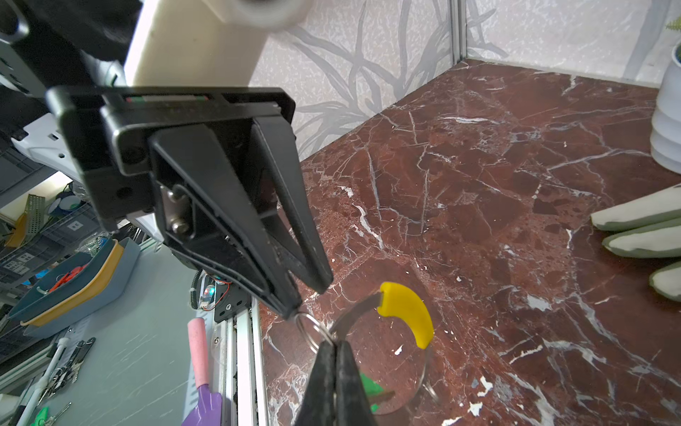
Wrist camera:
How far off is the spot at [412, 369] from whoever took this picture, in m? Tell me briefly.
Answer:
The estimated depth of the spot at [412, 369] from the camera is 0.267 m.
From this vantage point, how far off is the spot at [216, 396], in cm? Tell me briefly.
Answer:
The spot at [216, 396] sits 32.5 cm from the camera.
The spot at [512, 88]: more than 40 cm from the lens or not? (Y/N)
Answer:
Y
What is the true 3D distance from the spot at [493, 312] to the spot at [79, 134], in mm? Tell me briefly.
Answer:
The Euclidean distance from the spot at [493, 312] to the spot at [79, 134] measures 354 mm.
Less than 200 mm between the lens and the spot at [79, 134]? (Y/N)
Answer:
Y
